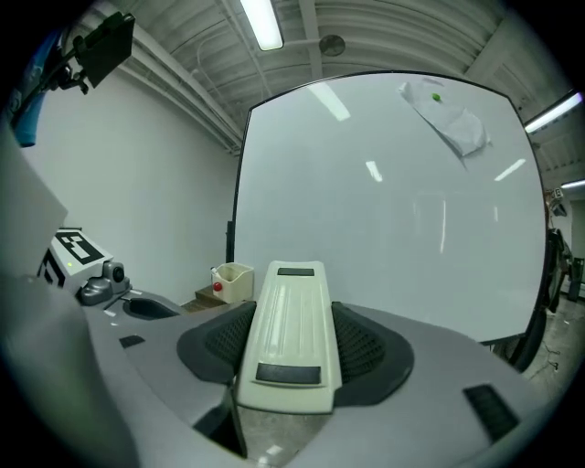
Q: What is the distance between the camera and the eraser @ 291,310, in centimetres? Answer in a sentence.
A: From the viewpoint of this photo, the eraser @ 291,310 is 8.5 cm away.
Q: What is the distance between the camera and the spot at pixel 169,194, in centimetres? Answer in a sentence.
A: From the viewpoint of this photo, the spot at pixel 169,194 is 131.7 cm away.
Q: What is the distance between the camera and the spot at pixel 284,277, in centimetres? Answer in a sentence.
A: From the viewpoint of this photo, the spot at pixel 284,277 is 10.5 cm away.
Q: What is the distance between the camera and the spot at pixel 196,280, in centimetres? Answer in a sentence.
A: From the viewpoint of this photo, the spot at pixel 196,280 is 176.3 cm away.
